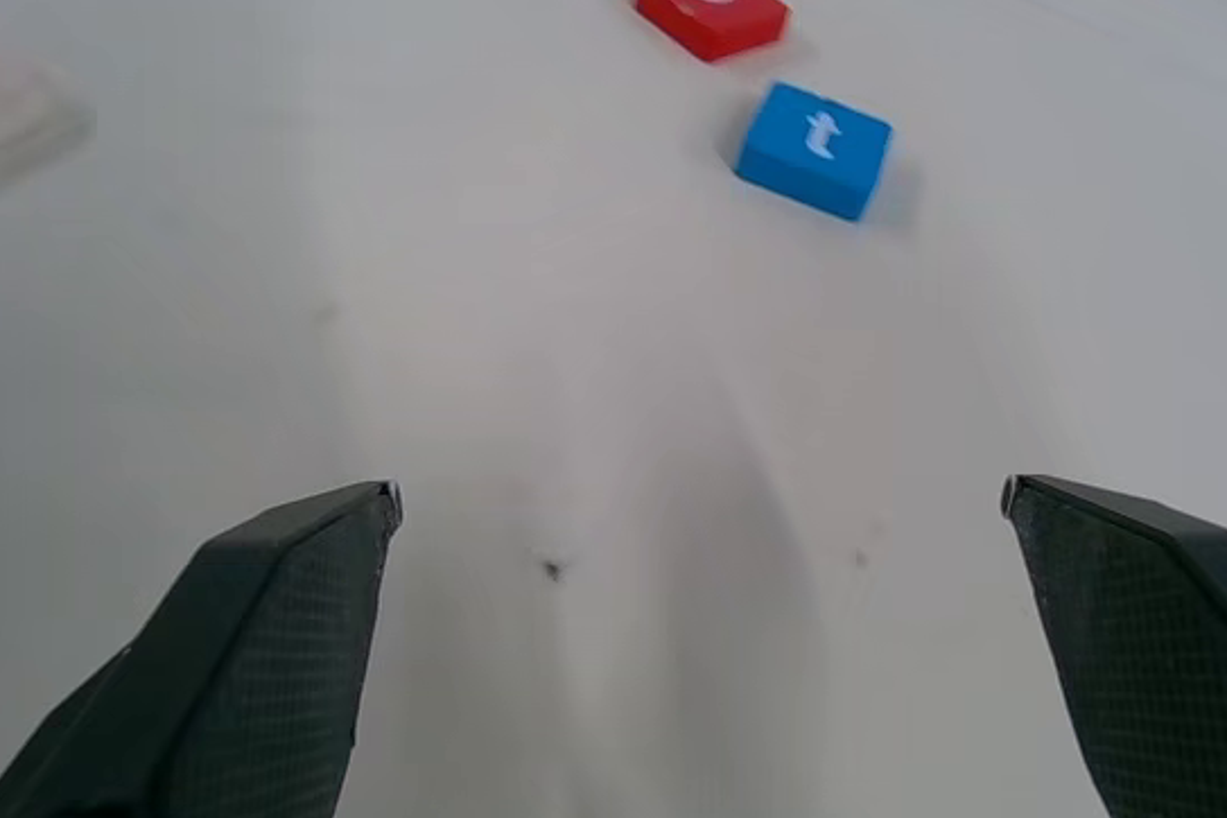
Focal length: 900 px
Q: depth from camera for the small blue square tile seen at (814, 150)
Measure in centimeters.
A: 22
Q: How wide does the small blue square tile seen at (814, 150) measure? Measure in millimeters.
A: 34
